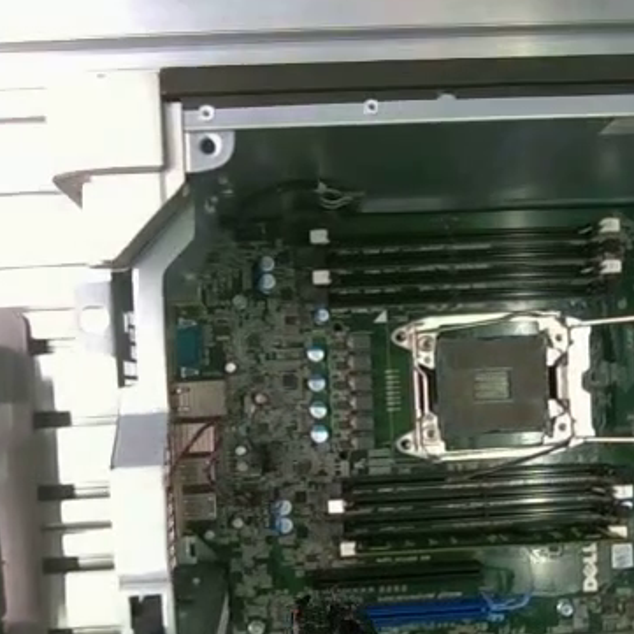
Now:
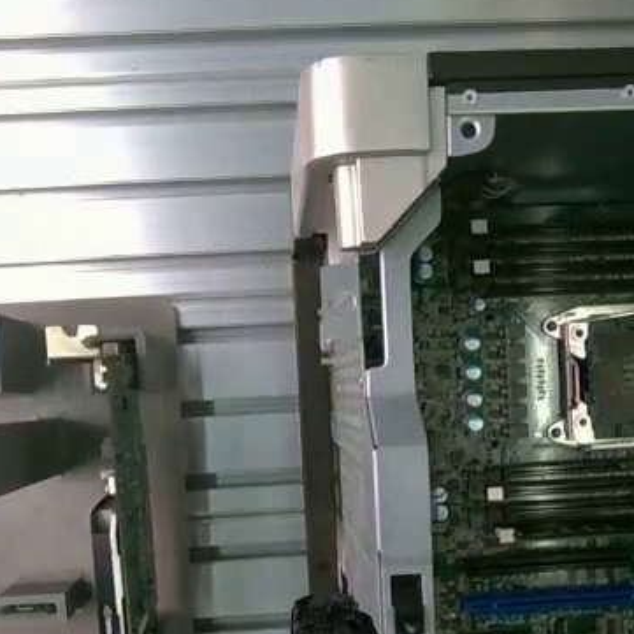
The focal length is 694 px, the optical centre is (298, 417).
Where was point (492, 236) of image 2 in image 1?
[336, 246]
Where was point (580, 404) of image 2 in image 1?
[429, 415]
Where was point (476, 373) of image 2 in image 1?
[320, 384]
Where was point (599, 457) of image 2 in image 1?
[450, 469]
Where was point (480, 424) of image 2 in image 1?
[324, 435]
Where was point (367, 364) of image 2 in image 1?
[123, 383]
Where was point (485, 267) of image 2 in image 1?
[325, 278]
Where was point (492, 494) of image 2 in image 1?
[333, 507]
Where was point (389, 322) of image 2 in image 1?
[141, 338]
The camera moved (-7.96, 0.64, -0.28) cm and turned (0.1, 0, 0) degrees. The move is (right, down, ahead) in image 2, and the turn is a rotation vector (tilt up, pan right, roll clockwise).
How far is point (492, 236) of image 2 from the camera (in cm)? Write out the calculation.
Same point in image 1: (336, 246)
Lens distortion: small
Without the rotation = (336, 246) rotated by (-0.1, 0, 0) degrees = (336, 247)
Disparity in x = 336 - 492 = -156 px
Pixels from centre = 336 - 298 = 38 px
Depth = (focal length * move right - pixels from centre * move ahead) / disparity = (694 * (-7.96) - 38 * (-0.28)) / (-156) = (-5524.24 - (-10.64)) / (-156) = -5513.6 / (-156) = 35.3 cm
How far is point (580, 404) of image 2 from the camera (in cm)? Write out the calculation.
Same point in image 1: (429, 415)
Lens distortion: small
Without the rotation = (429, 415) rotated by (-0.1, 0, 0) degrees = (429, 416)
Disparity in x = 429 - 580 = -151 px
Pixels from centre = 429 - 298 = 131 px
Depth = (focal length * move right - pixels from centre * move ahead) / disparity = (694 * (-7.96) - 131 * (-0.28)) / (-151) = (-5524.24 - (-36.68)) / (-151) = -5487.56 / (-151) = 36.3 cm
